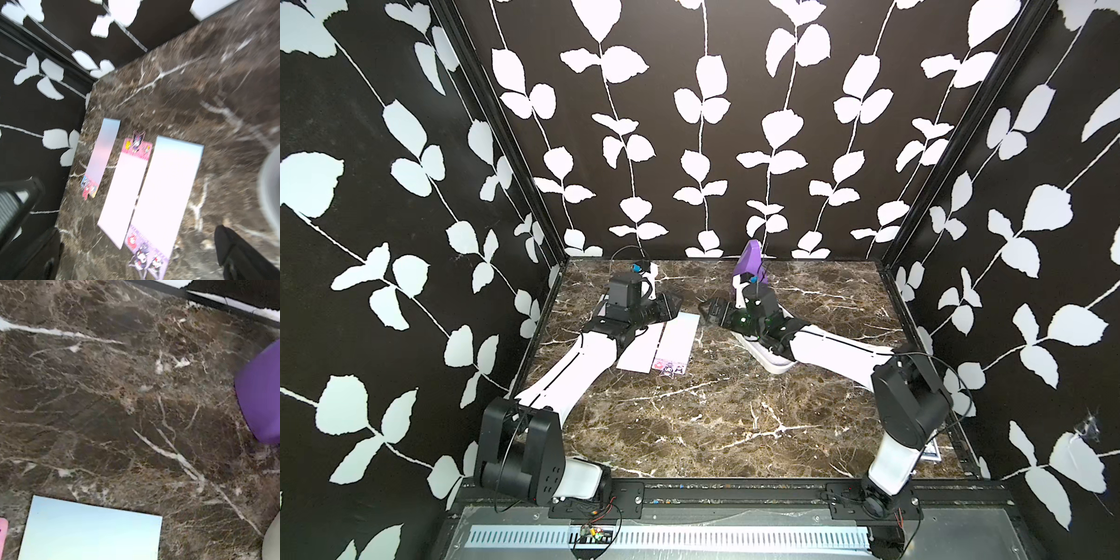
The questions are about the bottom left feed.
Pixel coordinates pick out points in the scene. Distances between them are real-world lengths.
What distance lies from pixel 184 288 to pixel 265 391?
7.57 inches

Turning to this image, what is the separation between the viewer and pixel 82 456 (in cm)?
31.9

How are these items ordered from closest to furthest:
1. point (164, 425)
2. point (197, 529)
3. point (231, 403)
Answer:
point (197, 529), point (164, 425), point (231, 403)

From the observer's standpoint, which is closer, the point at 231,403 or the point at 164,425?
the point at 164,425

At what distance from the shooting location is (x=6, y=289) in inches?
14.70

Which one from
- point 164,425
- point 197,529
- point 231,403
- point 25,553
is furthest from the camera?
point 231,403

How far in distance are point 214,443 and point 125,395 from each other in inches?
3.73

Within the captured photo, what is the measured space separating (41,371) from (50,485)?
0.095m

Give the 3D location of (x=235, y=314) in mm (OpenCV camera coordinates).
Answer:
(135, -140, 505)

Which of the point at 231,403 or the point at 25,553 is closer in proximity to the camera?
the point at 25,553

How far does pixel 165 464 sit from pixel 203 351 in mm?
145

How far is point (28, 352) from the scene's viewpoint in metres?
0.351

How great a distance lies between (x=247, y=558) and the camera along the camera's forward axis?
313 millimetres

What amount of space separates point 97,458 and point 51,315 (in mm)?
133

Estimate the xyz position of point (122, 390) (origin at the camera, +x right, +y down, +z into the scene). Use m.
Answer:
(-0.012, -0.024, 0.360)

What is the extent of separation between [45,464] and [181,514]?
11.2cm

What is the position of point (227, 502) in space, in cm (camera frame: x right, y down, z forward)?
(8.3, 7.4, 33.5)

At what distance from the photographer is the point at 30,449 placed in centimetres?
31.1

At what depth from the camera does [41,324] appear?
367 millimetres

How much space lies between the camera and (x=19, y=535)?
28.0 cm

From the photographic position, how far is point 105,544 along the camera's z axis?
0.949ft

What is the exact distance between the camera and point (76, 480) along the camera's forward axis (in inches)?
12.13
